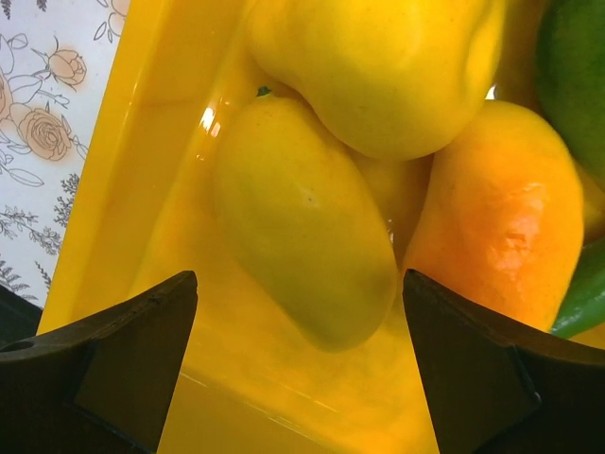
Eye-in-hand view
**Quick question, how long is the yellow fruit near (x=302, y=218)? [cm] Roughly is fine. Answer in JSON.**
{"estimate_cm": 10}

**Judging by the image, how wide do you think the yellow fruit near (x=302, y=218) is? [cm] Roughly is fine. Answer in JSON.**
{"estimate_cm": 6}

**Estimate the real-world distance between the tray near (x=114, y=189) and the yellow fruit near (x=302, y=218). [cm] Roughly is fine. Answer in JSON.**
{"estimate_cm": 7}

